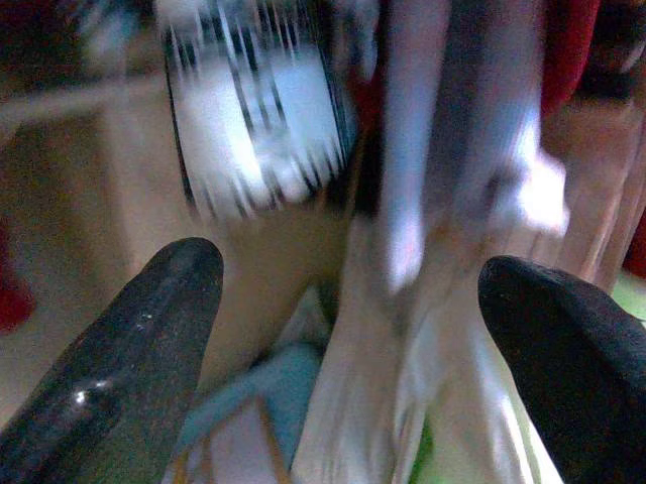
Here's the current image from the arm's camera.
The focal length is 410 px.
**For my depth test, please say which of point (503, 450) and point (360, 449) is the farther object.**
point (360, 449)

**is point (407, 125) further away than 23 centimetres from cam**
No.

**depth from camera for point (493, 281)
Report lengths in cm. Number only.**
9.8

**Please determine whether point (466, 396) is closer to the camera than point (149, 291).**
No.

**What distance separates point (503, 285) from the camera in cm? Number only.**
9.3

